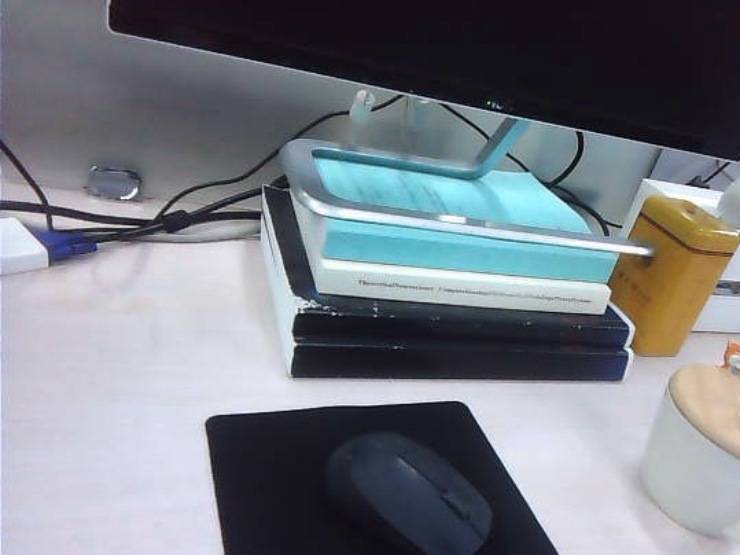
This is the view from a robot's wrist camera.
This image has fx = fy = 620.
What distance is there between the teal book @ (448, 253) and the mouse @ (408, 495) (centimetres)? Approximately 21 cm.
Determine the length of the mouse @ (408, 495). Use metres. Approximately 0.09 m.
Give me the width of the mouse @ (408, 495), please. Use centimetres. Approximately 5 cm.
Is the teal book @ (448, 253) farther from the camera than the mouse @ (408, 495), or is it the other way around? The teal book.
